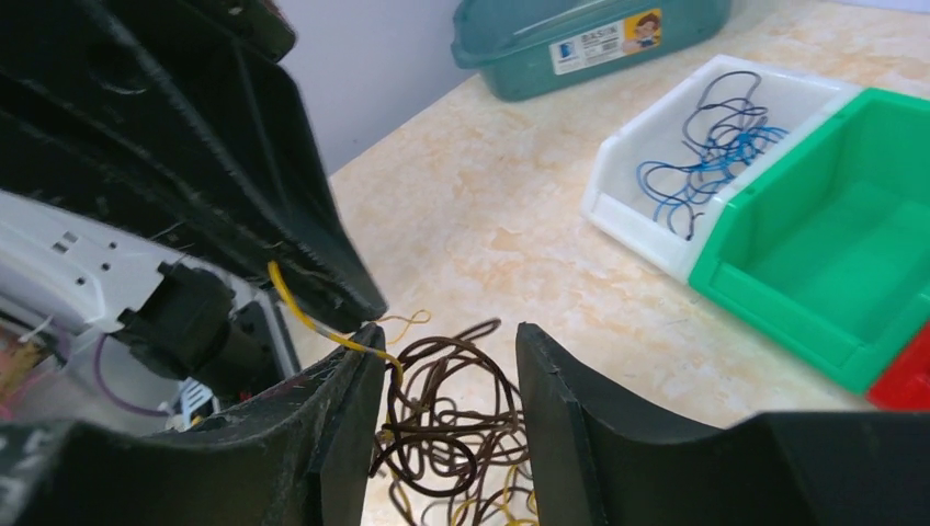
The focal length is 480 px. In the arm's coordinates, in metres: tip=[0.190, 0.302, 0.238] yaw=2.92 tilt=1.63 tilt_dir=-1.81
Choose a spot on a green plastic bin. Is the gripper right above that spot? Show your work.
Green plastic bin: at (812, 265)
Spot straight below the gripper: below the picture
Offset right in the picture ≈ 0.201 m
Offset up in the picture ≈ 0.152 m
Picture right, in the arm's axes = (cos(yaw), sin(yaw)) = (cos(2.92), sin(2.92)) = (-0.976, 0.220)
Picture up, in the arm's axes = (-sin(yaw), cos(yaw)) = (-0.220, -0.976)
Move = offset right × picture right + offset up × picture up = 0.201 × (-0.976, 0.220) + 0.152 × (-0.220, -0.976) = (-0.230, -0.104) m
Target = tip + move = (0.190, 0.302) + (-0.230, -0.104) = (-0.040, 0.198) m
Length of the move = √((-0.230)² + (-0.104)²) = 0.252 m
Lined up (within 0.02 m)? 0.252 ≥ 0.02, so no
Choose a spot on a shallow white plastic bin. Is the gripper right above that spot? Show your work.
Shallow white plastic bin: at (802, 98)
Spot straight below the gripper: below the picture
Offset right in the picture ≈ 0.232 m
Offset up in the picture ≈ 0.257 m
Picture right, in the arm's axes = (cos(yaw), sin(yaw)) = (cos(2.92), sin(2.92)) = (-0.976, 0.220)
Picture up, in the arm's axes = (-sin(yaw), cos(yaw)) = (-0.220, -0.976)
Move = offset right × picture right + offset up × picture up = 0.232 × (-0.976, 0.220) + 0.257 × (-0.220, -0.976) = (-0.283, -0.200) m
Target = tip + move = (0.190, 0.302) + (-0.283, -0.200) = (-0.093, 0.102) m
Length of the move = √((-0.283)² + (-0.200)²) = 0.347 m
Lined up (within 0.02 m)? 0.347 ≥ 0.02, so no
